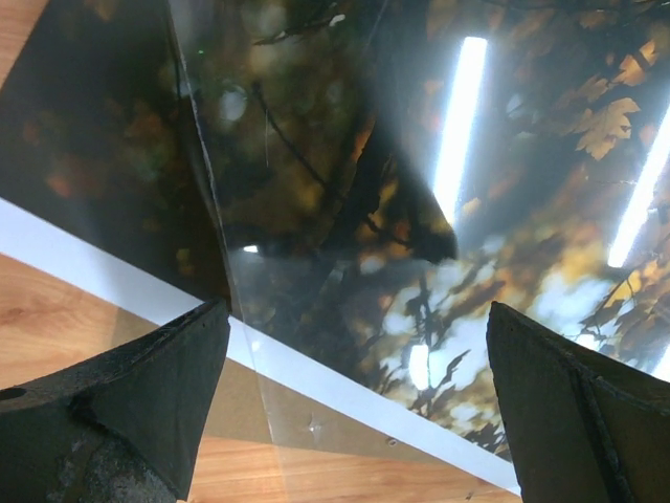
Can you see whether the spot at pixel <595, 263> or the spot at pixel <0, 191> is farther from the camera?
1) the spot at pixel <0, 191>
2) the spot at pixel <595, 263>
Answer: 2
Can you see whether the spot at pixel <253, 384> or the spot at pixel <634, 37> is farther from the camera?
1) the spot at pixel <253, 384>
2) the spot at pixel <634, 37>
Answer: 1
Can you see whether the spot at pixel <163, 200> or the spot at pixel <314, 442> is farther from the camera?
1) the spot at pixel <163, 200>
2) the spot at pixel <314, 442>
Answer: 2
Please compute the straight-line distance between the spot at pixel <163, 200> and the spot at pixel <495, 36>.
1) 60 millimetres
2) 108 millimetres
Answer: 2
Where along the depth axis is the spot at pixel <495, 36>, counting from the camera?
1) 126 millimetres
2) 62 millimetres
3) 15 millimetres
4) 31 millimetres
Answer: 1
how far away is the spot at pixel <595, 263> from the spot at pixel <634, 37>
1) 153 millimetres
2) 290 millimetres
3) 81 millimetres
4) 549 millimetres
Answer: 3
